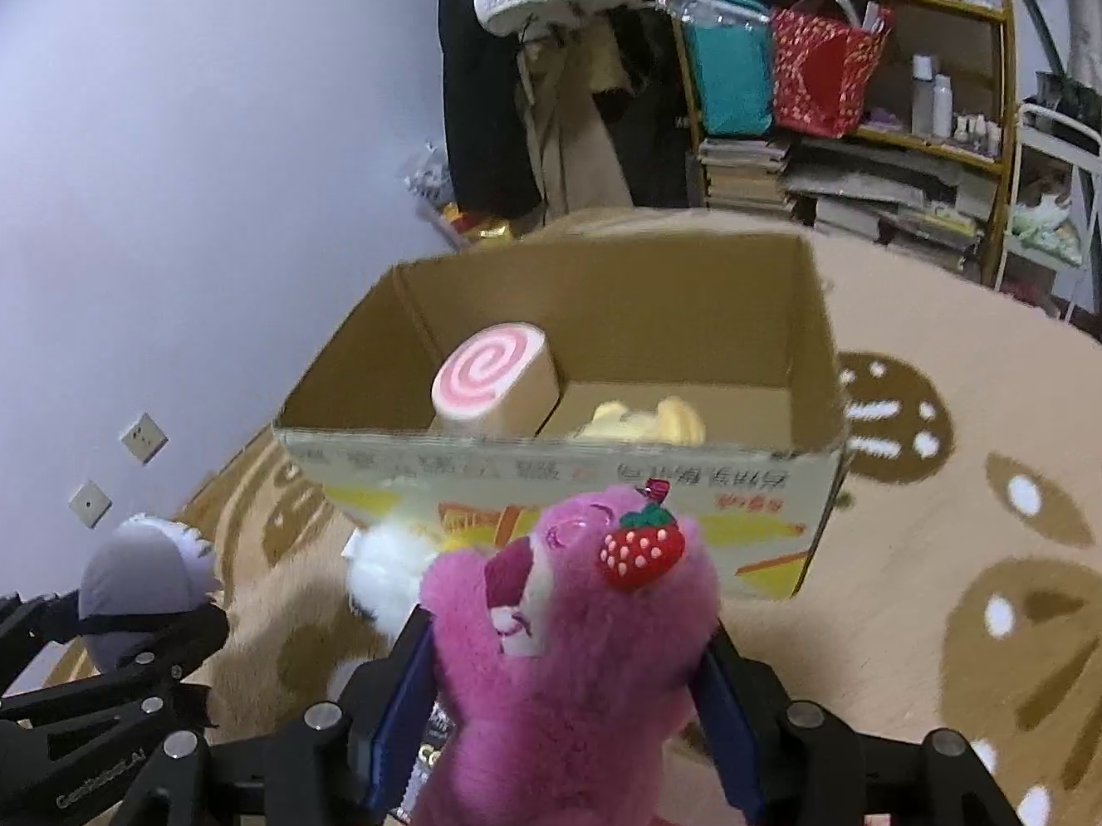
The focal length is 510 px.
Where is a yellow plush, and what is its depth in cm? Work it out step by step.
Position in the image: (649, 424)
Edge pixels: (589, 422), (702, 422)
Span in the image = 702 - 589 = 113 px
Actual span: about 5.9 cm
Distance = focal length * actual span / span in the image = 510 * 5.9 / 113 = 26.6 cm
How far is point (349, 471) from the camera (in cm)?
21.8
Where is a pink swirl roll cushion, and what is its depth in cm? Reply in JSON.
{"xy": [496, 378], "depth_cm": 27.6}
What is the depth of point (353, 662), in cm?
25.2
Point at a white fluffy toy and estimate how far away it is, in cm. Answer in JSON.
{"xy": [388, 574], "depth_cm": 23.3}
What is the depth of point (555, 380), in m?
0.315
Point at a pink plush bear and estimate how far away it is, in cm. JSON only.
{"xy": [566, 681], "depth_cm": 9.5}
